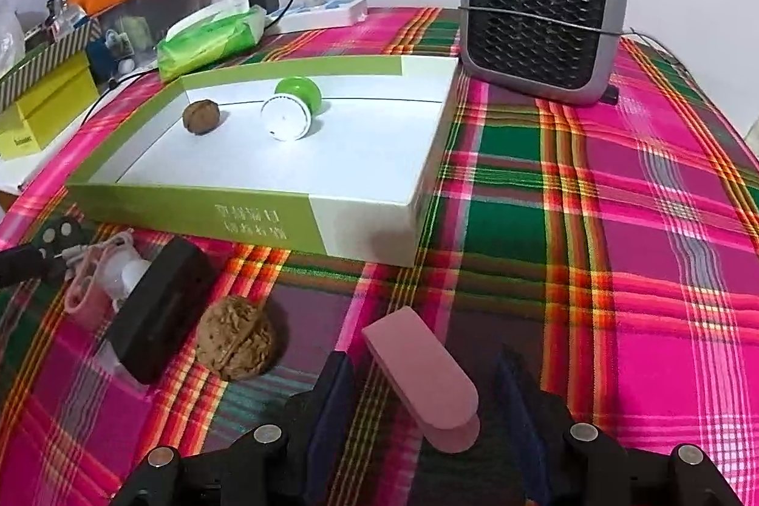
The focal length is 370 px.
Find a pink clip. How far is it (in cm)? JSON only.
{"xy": [424, 386], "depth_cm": 10.2}
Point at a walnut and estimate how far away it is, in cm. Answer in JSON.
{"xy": [201, 116], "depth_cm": 22.2}
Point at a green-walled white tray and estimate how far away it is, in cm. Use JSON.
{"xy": [254, 218], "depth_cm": 14.5}
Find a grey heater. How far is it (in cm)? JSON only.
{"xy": [546, 15], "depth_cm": 19.4}
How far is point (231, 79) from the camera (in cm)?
24.3
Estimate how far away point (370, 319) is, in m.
0.140
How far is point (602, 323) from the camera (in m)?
0.135
